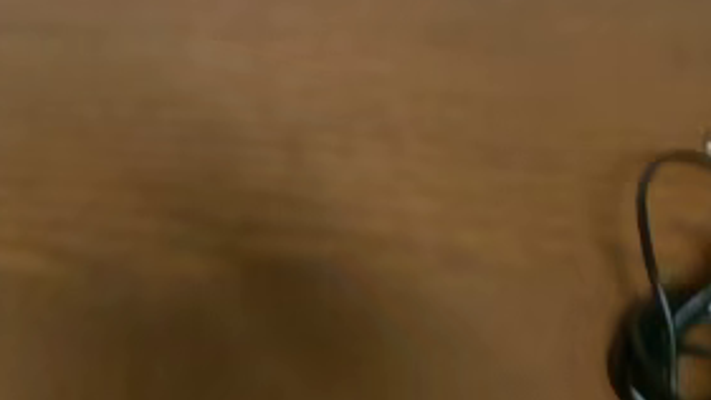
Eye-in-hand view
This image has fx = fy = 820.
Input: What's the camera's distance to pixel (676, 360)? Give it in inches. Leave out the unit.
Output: 13.9
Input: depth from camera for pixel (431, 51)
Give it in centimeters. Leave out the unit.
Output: 46.0
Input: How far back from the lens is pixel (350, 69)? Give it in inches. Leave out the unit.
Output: 17.6
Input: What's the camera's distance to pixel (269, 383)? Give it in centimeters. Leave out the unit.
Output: 34.7
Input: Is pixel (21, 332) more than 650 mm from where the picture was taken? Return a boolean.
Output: false
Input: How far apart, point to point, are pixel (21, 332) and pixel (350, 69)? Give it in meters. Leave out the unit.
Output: 0.213
